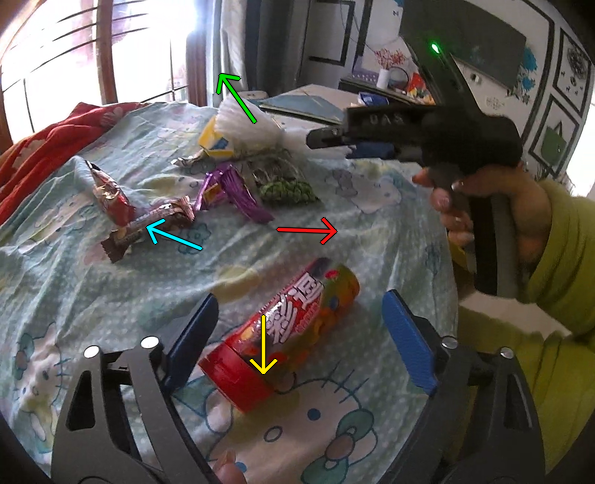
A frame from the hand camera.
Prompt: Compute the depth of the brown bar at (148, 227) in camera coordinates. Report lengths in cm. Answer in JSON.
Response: {"estimate_cm": 14.6}

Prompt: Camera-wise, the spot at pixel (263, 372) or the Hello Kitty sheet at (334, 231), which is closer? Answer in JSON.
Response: {"estimate": "spot at pixel (263, 372)"}

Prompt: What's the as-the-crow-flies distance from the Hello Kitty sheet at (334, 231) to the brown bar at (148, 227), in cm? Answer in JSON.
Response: {"estimate_cm": 14.4}

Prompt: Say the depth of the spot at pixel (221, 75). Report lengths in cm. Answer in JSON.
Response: {"estimate_cm": 151.4}

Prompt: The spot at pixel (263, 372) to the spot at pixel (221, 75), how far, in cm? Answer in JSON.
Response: {"estimate_cm": 212.5}

